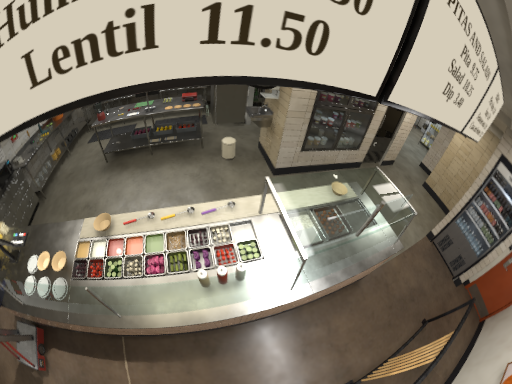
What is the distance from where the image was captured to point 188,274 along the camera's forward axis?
1197 mm

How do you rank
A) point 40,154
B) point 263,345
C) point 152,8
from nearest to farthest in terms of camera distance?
point 152,8 < point 263,345 < point 40,154

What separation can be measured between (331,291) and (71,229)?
8.724 feet

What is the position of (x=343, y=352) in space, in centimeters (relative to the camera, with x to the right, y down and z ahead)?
(96.4, 176.9, 146.4)

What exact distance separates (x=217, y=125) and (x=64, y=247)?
13.510 feet

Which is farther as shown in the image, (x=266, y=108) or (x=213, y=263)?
(x=266, y=108)

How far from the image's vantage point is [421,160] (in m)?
5.126

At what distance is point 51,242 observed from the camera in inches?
41.34

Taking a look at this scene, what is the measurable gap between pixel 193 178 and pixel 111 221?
183.1 cm

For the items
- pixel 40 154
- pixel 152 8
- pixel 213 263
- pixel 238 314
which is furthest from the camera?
pixel 40 154

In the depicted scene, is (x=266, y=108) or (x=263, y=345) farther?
(x=266, y=108)

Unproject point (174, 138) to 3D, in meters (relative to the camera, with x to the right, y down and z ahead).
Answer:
(-1.597, -1.048, 3.475)

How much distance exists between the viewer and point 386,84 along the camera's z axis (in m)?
0.382

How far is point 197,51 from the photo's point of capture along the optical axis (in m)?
0.240

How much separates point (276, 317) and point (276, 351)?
1.274 feet

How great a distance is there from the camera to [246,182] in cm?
318.3

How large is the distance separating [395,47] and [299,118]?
2525 millimetres

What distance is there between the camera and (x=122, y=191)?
2705 millimetres

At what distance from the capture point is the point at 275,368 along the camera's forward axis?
1.356 metres

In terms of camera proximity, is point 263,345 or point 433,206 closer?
point 263,345

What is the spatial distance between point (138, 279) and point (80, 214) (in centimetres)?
234.7

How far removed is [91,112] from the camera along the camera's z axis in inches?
164.90

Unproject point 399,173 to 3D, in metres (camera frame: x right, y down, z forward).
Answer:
(3.799, -0.490, 4.147)
